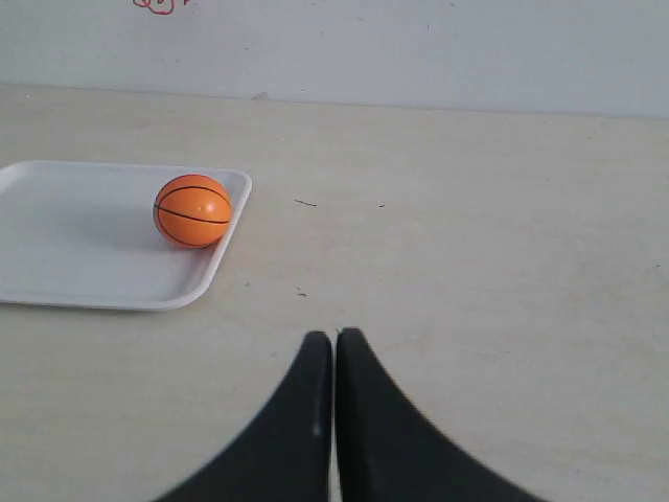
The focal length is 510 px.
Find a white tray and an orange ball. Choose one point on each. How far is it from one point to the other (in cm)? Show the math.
White tray: at (63, 241), depth ~ 43.9 cm
Orange ball: at (192, 210), depth ~ 39.2 cm
Gap across the image ~ 12.4 cm
Depth gap = 43.9 - 39.2 = 4.7 cm
Straight-line distance = sqrt(gap across the image**2 + depth gap**2) = sqrt(12.4**2 + 4.7**2) = 13.3 cm
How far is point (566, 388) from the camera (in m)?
0.313
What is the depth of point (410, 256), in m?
0.418
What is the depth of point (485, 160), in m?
0.548
